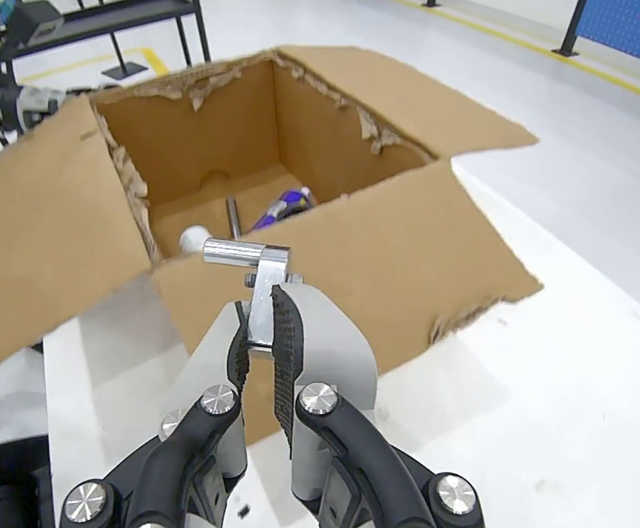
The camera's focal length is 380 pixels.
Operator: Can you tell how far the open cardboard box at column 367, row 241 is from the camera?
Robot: It's roughly 0.26 m from the lens.
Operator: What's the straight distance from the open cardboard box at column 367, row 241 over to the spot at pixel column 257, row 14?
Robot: Roughly 3.88 m.
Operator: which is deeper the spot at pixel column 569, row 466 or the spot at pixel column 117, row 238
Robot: The spot at pixel column 569, row 466 sits farther back.
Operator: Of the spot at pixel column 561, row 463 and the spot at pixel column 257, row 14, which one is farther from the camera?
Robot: I think the spot at pixel column 257, row 14.
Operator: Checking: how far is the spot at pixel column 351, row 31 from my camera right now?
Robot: Maybe 3.03 m.
